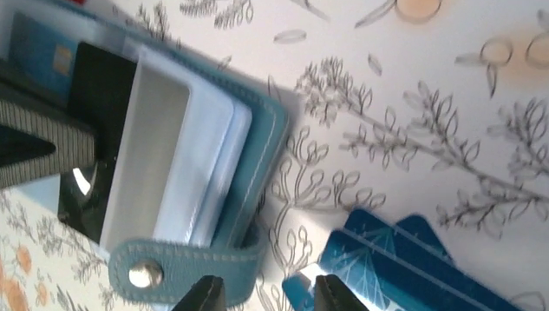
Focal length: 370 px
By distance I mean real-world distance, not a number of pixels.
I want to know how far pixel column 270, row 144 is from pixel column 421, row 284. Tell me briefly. Best guess: 0.057 m.
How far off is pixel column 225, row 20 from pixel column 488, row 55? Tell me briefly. Around 0.080 m.
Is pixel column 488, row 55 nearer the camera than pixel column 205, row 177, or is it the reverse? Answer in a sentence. Pixel column 488, row 55 sits closer.
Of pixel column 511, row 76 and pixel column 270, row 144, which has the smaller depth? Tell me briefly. Pixel column 511, row 76, I think.
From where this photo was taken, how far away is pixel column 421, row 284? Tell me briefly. Somewhere near 0.098 m.
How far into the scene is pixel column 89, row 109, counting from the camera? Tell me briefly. Maybe 0.149 m.
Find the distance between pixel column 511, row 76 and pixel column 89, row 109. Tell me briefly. Close to 0.144 m.
